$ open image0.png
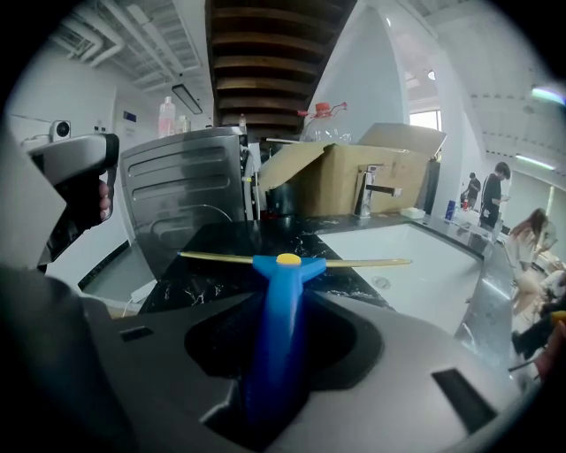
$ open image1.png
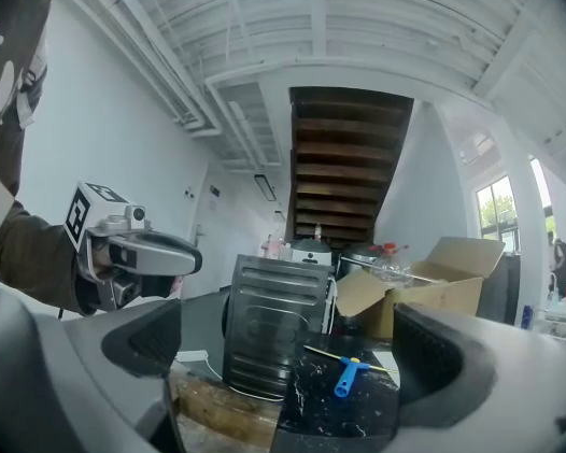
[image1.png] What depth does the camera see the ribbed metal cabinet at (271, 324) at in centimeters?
76.8
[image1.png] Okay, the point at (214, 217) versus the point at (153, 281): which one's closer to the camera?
point at (153, 281)
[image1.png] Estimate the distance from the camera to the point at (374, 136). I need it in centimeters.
155.6
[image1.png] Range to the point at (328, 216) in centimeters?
253.1
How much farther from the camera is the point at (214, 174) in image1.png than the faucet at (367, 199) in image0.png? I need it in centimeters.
206.9
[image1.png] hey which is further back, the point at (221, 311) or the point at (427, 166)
point at (221, 311)
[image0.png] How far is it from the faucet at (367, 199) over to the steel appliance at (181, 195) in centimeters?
63.7
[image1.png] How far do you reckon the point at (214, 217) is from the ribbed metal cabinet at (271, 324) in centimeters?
222.2
